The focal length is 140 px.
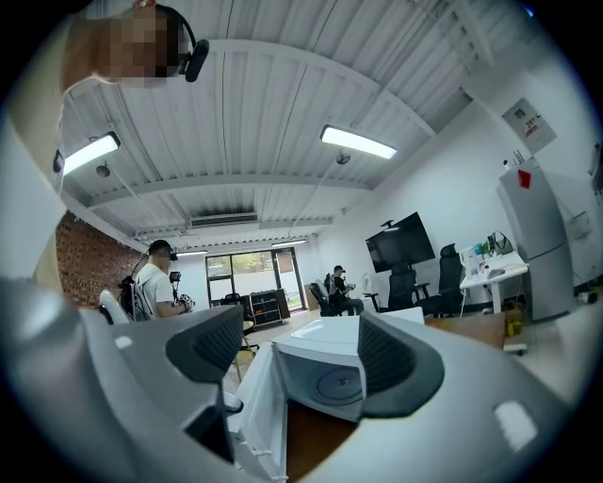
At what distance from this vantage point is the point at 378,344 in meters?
0.060

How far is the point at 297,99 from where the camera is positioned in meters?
1.407

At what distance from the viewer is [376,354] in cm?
5.9

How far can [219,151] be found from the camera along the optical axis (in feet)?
6.056

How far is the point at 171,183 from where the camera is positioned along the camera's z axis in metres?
1.923
